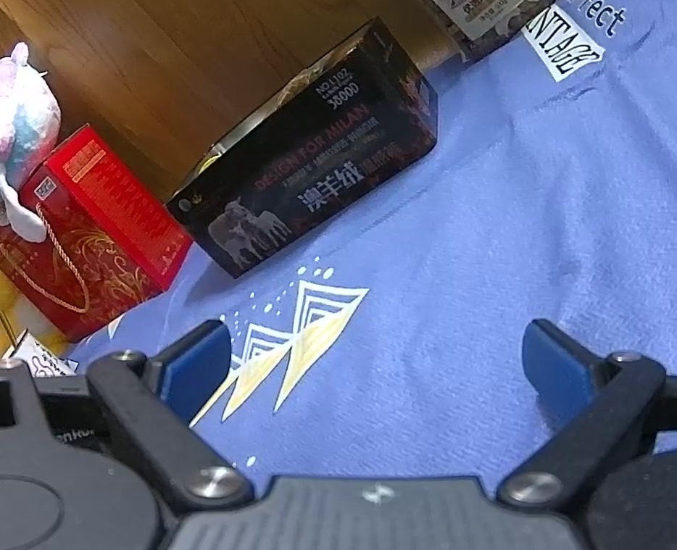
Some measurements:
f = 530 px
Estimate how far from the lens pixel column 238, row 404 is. Approximately 29.6 cm.
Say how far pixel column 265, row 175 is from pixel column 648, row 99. I'd say 25.8 cm.
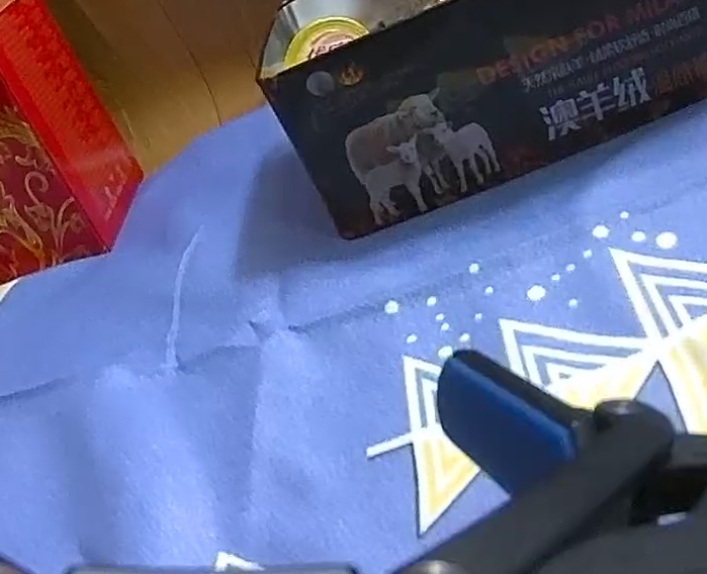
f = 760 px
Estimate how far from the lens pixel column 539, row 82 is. Approximately 29.4 cm.
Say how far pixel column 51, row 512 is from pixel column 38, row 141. I'd say 22.0 cm.
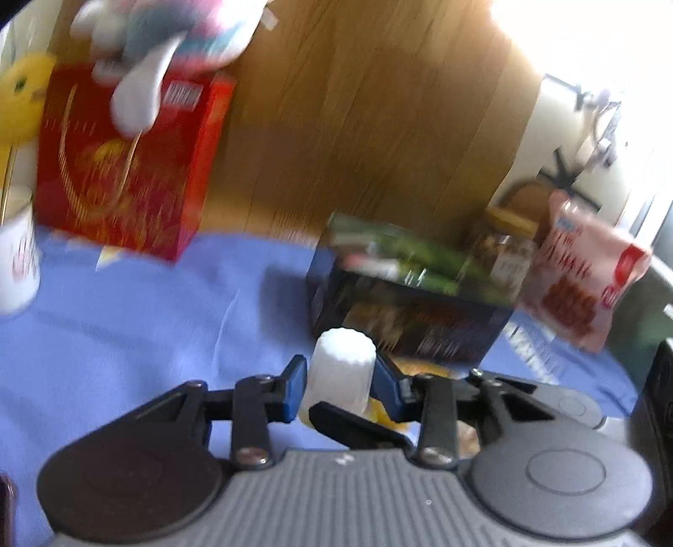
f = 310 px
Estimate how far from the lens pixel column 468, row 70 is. Approximately 32.6 cm.
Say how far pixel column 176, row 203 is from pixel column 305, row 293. I'd say 16.7 cm.
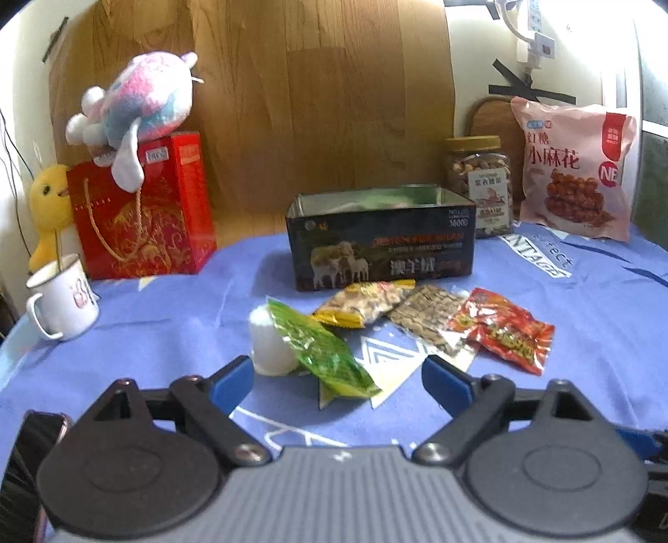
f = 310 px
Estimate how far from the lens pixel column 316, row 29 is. Approximately 34.9 cm.
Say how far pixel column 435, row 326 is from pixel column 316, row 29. I'd say 45.0 cm.
